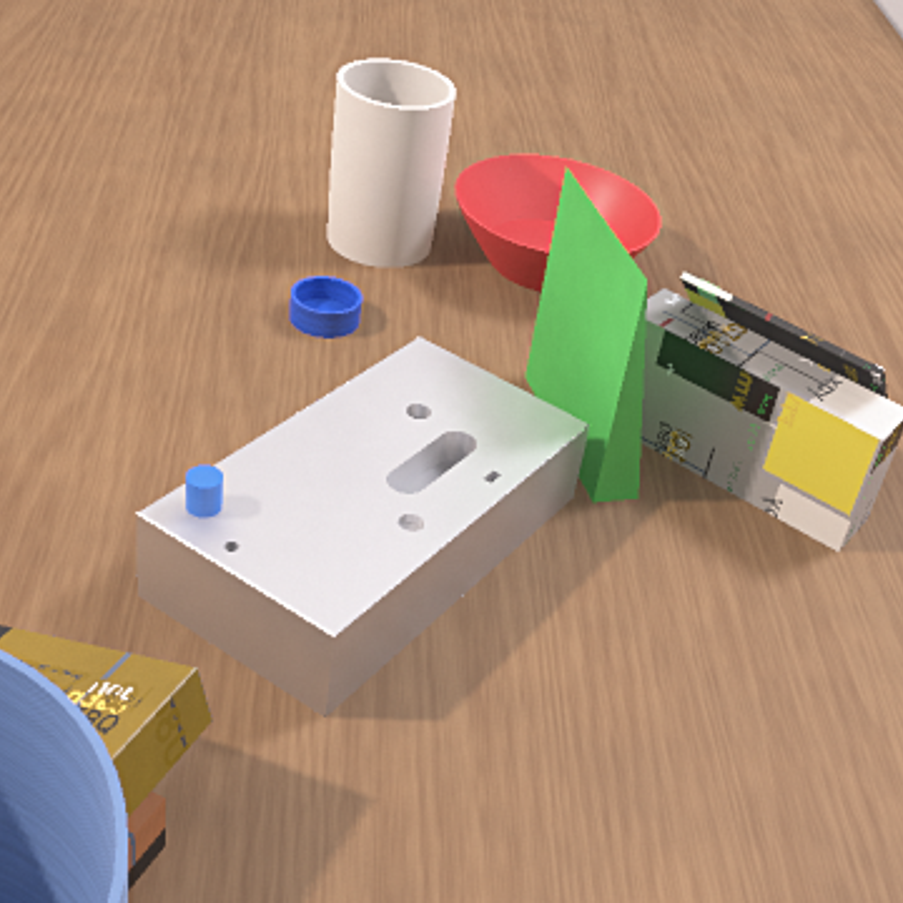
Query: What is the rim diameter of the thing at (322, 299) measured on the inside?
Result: 0.032 metres
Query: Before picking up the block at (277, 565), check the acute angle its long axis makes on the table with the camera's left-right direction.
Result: 54°
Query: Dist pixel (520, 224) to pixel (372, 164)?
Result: 0.120 metres
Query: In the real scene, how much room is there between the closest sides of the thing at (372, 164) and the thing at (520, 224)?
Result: 0.007 metres
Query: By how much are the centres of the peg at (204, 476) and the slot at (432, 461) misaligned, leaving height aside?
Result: 0.096 metres
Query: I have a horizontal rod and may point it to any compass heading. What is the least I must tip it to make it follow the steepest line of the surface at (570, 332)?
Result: 90°
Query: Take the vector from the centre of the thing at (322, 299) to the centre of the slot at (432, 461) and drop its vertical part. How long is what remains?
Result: 0.173 metres
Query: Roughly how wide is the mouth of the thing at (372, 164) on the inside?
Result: 0.056 metres
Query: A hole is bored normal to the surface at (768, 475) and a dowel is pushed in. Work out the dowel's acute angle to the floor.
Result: 0°
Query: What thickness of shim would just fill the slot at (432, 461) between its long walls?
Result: 0.016 metres
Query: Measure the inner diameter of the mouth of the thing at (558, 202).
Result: 0.116 metres
